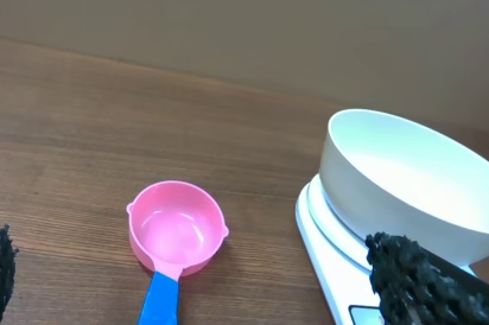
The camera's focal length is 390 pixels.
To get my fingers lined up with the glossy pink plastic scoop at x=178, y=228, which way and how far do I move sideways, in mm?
18mm to the left

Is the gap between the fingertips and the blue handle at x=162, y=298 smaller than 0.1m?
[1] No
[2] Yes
[1] No

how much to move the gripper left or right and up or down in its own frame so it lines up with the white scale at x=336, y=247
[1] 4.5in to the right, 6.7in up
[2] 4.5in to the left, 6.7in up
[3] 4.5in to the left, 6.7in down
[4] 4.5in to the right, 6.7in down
[4] 4.5in to the right, 6.7in down

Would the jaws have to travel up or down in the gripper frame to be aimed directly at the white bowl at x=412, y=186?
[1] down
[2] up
[1] down

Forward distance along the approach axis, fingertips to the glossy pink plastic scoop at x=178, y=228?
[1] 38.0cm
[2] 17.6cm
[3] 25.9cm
[2] 17.6cm

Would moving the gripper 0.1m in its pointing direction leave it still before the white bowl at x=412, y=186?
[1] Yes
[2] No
[1] Yes

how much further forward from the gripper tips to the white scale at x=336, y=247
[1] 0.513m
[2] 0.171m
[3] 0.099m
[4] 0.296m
[2] 0.171m

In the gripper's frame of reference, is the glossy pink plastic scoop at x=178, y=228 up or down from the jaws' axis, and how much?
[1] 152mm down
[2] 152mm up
[1] 152mm down

